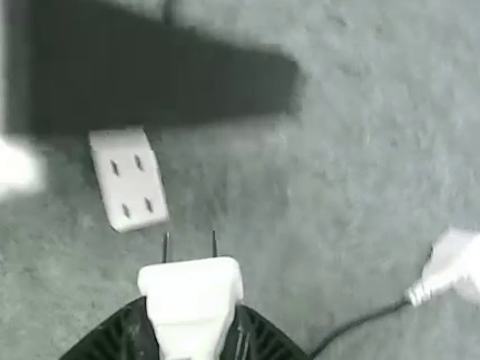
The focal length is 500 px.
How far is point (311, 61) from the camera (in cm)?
28.9
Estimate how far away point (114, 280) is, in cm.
27.7
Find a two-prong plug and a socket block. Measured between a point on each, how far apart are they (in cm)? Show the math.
Two-prong plug: pixel (189, 290), depth ≈ 12.8 cm
Socket block: pixel (126, 180), depth ≈ 25.3 cm
Offset across the image ≈ 5.9 cm
Depth offset = 25.3 − 12.8 = 12.5 cm
Distance = √(offset across the image² + depth offset²) = √(5.9² + 12.5²) = 13.8 cm
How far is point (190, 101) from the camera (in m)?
0.10
